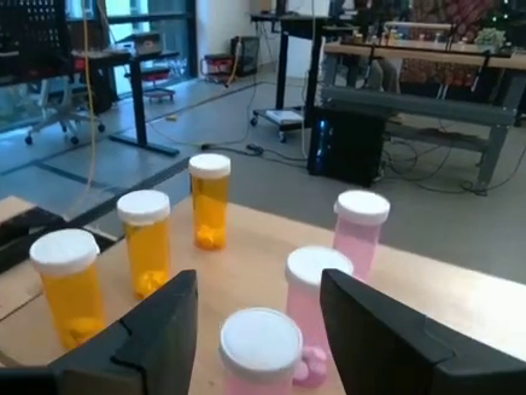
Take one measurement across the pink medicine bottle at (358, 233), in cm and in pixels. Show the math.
Actual span ≈ 2.3 cm
Opposite edges: (335, 226), (378, 240)
Apparent span = √((378 - 335)² + (240 - 226)²) = 45 px
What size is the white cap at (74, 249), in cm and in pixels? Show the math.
Actual span ≈ 2.6 cm
Opposite edges: (32, 260), (97, 244)
Apparent span = √((97 - 32)² + (260 - 244)²) = 67 px
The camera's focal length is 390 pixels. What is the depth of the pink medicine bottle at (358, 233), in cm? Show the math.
Depth = focal length · actual span / apparent span = 390 · 2.3 / 45 = 19.9 cm
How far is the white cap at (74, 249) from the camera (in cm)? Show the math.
Depth = focal length · actual span / apparent span = 390 · 2.6 / 67 = 15.1 cm
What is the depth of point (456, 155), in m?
3.066
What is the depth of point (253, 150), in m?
3.163
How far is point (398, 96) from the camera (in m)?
2.573
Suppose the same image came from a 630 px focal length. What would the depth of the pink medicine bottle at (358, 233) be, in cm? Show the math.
Depth = focal length · actual span / apparent span = 630 · 2.3 / 45 = 32.2 cm
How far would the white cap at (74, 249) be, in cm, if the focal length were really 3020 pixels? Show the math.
Depth = focal length · actual span / apparent span = 3020 · 2.6 / 67 = 117.2 cm
